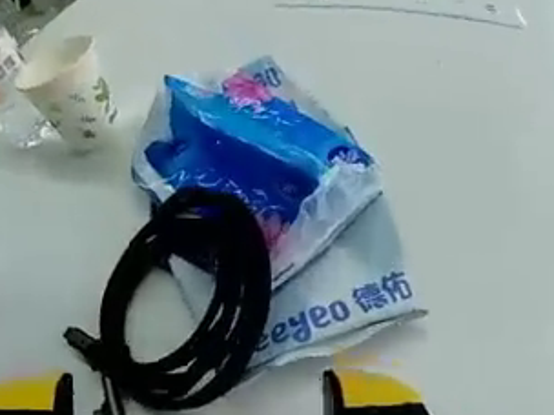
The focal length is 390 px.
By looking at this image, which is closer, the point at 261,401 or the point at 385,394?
the point at 385,394

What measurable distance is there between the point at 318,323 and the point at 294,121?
11.4 cm

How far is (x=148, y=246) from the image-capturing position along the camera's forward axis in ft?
0.669

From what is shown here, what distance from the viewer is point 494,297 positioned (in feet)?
0.569

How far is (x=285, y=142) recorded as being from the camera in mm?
186

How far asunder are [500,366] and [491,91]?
210mm

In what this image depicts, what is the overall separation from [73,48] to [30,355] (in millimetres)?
236

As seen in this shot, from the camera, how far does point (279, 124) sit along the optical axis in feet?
0.672

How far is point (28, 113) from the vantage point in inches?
11.36

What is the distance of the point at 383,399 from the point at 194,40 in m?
0.385

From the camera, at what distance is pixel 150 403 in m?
0.155

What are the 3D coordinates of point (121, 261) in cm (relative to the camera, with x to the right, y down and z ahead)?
(-8.7, 3.1, 20.2)

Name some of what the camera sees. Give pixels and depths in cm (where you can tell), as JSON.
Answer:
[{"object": "cable", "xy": [192, 297]}, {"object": "cup", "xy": [68, 88], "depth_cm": 23.7}, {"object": "counter", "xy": [553, 148]}, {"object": "tissue pack", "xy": [270, 148], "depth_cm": 18.5}]

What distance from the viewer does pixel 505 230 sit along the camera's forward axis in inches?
7.68

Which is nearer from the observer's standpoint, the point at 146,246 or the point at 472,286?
the point at 472,286

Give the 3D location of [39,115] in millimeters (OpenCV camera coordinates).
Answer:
(-215, -88, 300)

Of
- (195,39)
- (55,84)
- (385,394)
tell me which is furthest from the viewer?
(195,39)

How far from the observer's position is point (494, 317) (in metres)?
0.167
